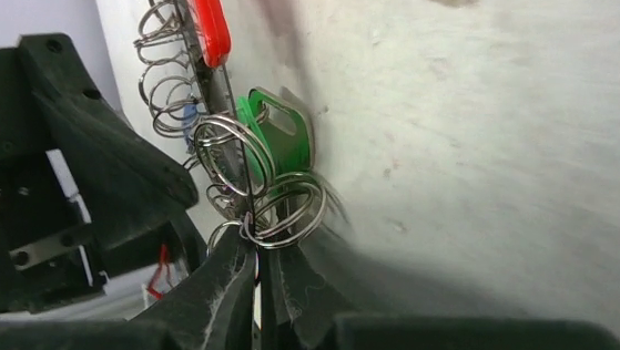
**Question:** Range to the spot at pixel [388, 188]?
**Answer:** approx. 9.8 centimeters

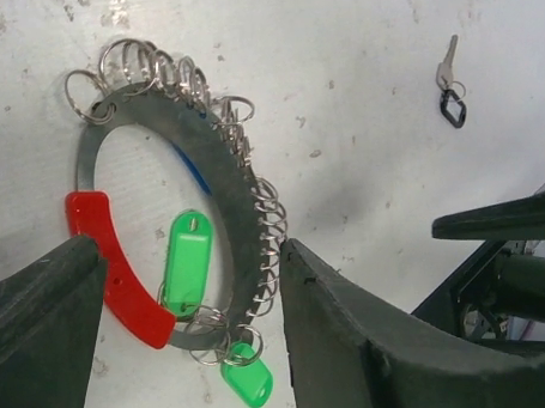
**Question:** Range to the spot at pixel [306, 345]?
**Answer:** approx. 10.8 centimeters

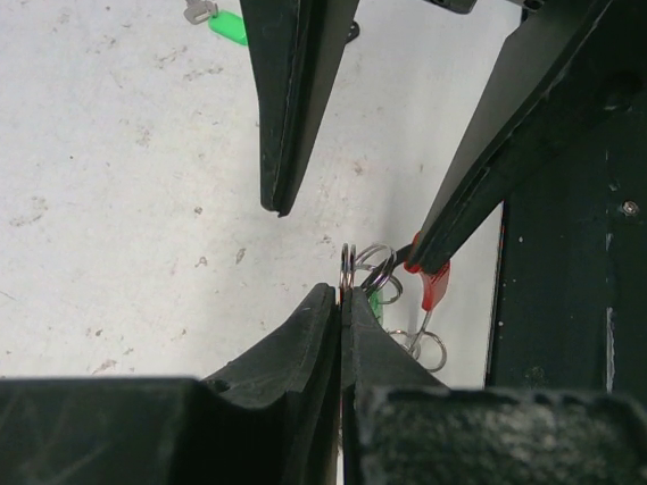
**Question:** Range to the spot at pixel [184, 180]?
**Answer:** approx. 33.8 centimeters

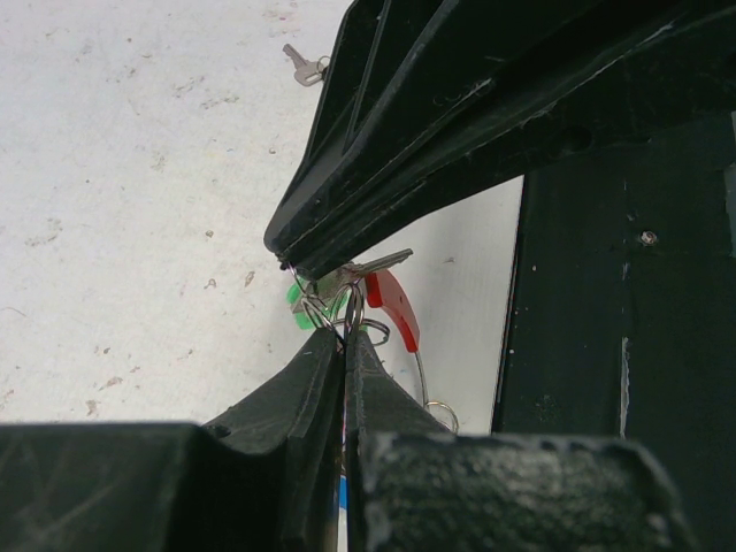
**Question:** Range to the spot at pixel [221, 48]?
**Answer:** approx. 41.0 centimeters

